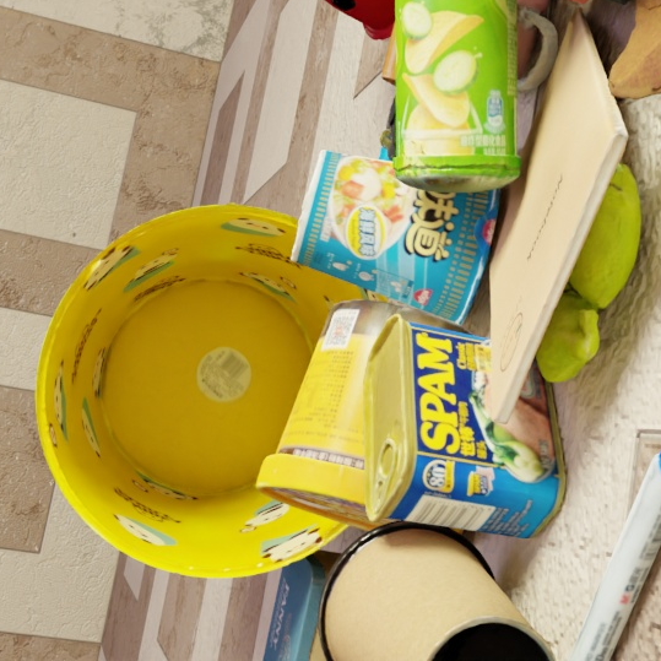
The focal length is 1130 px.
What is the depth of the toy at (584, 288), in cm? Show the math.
Opposite edges: (635, 179), (548, 382)
Physical span ~ 10.2 cm
Span in pixels = sqrt((635 - 548)**2 + (382 - 179)**2) = 221 px
Distance = focal length * physical span / span in pixels = 1130 * 10.2 / 221 = 52.2 cm
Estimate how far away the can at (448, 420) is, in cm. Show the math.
Opposite edges: (462, 332), (462, 531)
Physical span ~ 9.9 cm
Span in pixels = 531 - 332 = 199 px
Distance = focal length * physical span / span in pixels = 1130 * 9.9 / 199 = 56.2 cm
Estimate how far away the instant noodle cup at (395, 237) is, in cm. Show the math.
Opposite edges: (302, 207), (488, 260)
Physical span ~ 11.8 cm
Span in pixels = sqrt((488 - 302)**2 + (260 - 207)**2) = 193 px
Distance = focal length * physical span / span in pixels = 1130 * 11.8 / 193 = 69.1 cm
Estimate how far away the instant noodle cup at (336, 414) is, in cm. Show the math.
Opposite edges: (400, 303), (309, 510)
Physical span ~ 13.0 cm
Span in pixels = sqrt((400 - 309)**2 + (510 - 303)**2) = 226 px
Distance = focal length * physical span / span in pixels = 1130 * 13.0 / 226 = 65.0 cm
